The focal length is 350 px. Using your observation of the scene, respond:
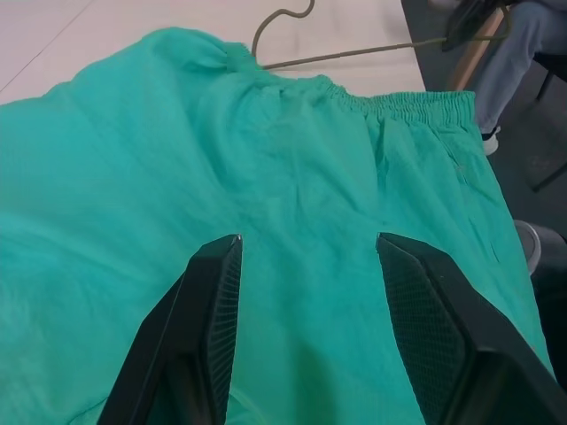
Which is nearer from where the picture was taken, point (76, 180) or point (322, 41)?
point (76, 180)

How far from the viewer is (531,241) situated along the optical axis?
13.80 inches

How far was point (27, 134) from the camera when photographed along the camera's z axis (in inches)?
9.59

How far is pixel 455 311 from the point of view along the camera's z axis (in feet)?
0.210

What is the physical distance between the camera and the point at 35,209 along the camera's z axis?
0.201 meters

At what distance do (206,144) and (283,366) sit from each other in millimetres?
149

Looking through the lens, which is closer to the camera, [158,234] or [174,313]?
[174,313]

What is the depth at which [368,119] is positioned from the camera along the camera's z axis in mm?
274

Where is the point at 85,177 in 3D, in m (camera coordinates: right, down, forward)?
(-0.126, -0.024, 0.220)

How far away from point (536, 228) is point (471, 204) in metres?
0.192

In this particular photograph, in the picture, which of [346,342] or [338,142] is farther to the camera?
[338,142]

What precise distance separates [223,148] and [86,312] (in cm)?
12.5

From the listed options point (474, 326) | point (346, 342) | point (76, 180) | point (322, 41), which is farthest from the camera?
point (322, 41)

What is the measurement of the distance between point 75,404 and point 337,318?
0.123 m

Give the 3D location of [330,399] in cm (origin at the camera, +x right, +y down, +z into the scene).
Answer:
(2.0, 8.0, 15.2)

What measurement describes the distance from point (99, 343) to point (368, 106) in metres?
0.248

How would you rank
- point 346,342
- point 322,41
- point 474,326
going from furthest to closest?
point 322,41 > point 346,342 > point 474,326

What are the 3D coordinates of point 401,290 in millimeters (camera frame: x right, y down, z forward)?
(29, 19, 88)

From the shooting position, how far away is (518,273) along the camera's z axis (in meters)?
0.197

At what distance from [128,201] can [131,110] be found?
0.088m

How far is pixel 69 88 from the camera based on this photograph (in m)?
0.276

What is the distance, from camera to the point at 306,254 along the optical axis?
0.622ft

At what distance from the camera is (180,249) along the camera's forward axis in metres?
0.193
